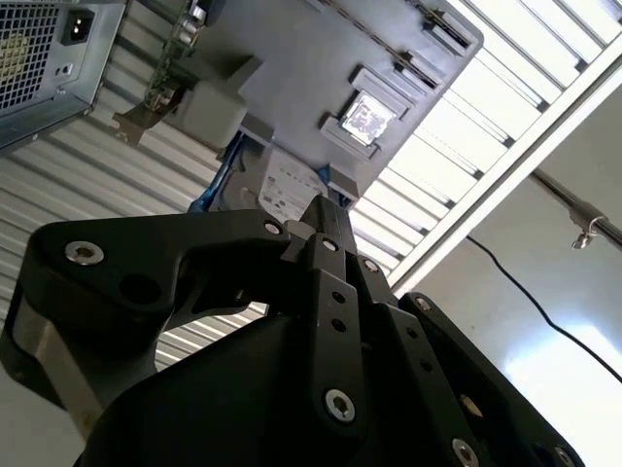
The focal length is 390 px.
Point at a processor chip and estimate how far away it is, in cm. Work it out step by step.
Location: (365, 121)
Opposite edges: (354, 136), (379, 102)
Size in pixels = √((379 - 354)² + (136 - 102)²) = 42 px
Physical size ≈ 3.5 cm
Distance from the camera = focal length · physical size / size in pixels = 390 · 3.5 / 42 = 32.5 cm
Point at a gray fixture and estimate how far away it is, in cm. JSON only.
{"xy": [54, 43], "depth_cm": 26.4}
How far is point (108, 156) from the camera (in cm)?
37.1
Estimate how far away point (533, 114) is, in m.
0.344
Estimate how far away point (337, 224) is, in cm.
14.4
